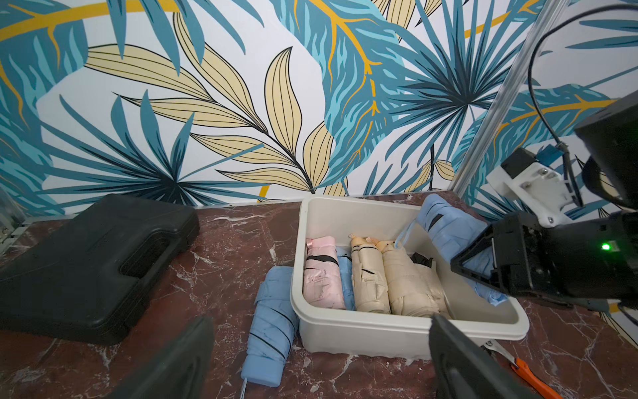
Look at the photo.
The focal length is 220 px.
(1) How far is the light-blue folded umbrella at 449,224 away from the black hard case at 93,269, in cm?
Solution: Approximately 51.7 centimeters.
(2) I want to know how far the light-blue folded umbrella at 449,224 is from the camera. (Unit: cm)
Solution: Approximately 30.9 centimeters.
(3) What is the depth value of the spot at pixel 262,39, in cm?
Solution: Approximately 43.6 centimeters.
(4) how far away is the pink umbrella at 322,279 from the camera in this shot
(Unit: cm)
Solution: Approximately 35.6 centimeters.
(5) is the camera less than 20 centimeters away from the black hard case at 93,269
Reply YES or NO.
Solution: NO.
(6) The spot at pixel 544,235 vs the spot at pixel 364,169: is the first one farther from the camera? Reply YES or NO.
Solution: NO.
